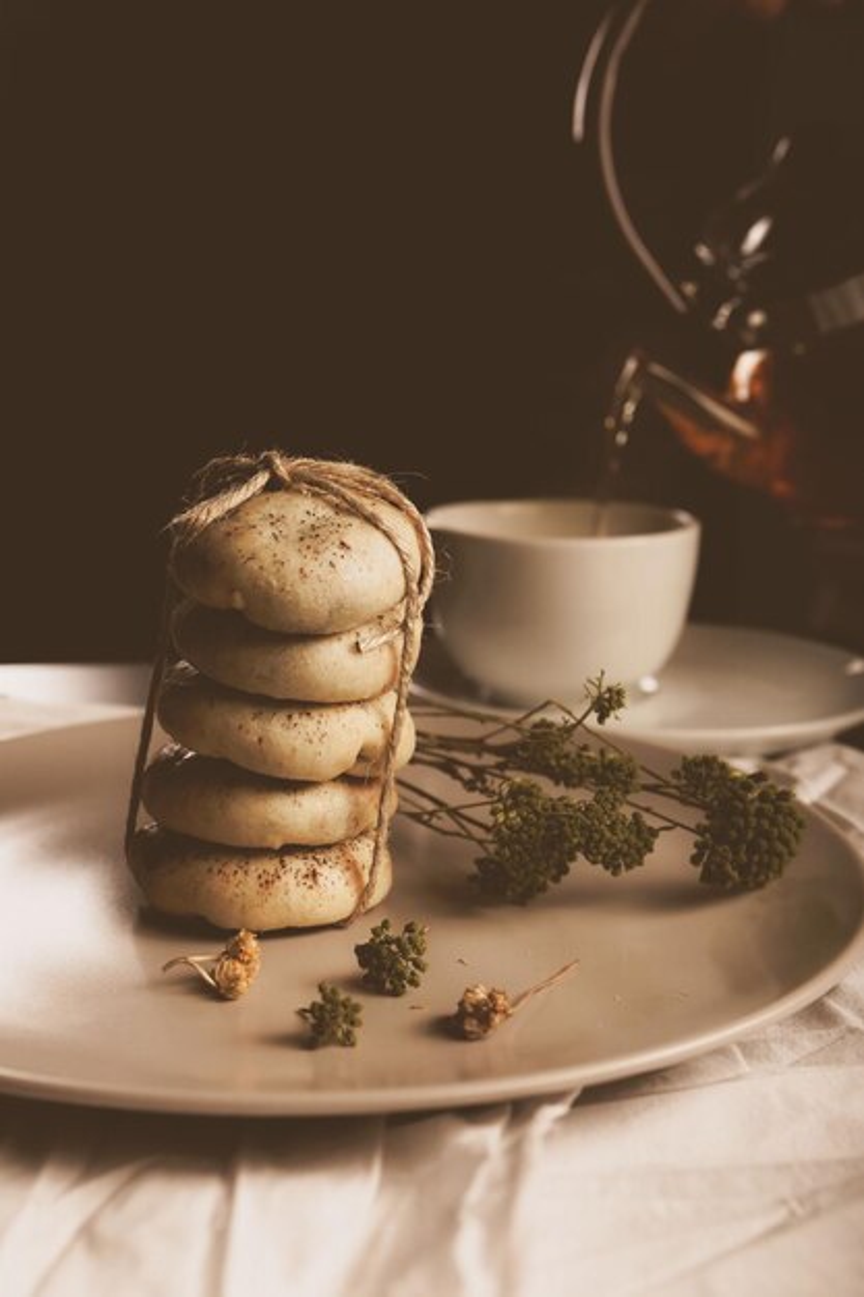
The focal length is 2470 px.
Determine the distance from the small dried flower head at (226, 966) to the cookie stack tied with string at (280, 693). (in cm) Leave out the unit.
7.6
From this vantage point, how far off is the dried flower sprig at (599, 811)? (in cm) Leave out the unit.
67.1
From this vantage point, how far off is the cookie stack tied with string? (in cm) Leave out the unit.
64.1
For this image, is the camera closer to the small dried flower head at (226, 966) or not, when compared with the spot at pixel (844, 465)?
Yes
